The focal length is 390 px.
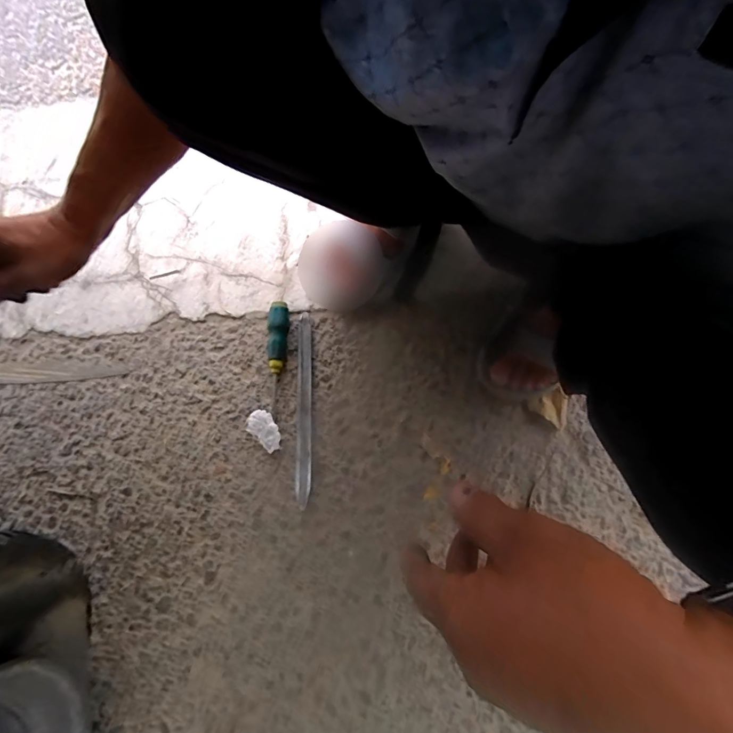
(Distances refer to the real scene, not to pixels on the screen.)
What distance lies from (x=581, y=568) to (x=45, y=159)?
3.024 feet

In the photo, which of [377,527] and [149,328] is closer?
[377,527]

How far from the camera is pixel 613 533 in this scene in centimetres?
52.9

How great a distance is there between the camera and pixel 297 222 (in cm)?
63.0

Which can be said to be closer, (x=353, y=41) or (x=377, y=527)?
(x=353, y=41)

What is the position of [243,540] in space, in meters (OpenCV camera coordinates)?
(-0.157, 0.220, 0.528)

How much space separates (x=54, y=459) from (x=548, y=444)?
67.9 centimetres

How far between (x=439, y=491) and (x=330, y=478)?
146 mm

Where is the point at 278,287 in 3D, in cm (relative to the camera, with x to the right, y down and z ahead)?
(-13.6, -12.6, 60.7)

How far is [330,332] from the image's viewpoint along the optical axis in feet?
1.945

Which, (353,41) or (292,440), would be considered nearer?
(353,41)

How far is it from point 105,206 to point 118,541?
415mm

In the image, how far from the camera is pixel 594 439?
549 mm

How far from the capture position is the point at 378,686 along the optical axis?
49.3cm

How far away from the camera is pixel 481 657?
167 mm

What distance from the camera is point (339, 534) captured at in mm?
529

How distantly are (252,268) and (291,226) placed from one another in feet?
0.311

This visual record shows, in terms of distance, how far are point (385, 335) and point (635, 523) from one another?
0.419m

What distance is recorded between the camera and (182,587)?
0.519 meters

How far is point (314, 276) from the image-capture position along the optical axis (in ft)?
1.920

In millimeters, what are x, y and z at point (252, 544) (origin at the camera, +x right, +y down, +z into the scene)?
(-145, 225, 527)

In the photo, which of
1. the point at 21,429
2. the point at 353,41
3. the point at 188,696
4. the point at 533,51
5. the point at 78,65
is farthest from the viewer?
the point at 78,65

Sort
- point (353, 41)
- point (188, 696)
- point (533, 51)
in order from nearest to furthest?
point (533, 51) → point (353, 41) → point (188, 696)
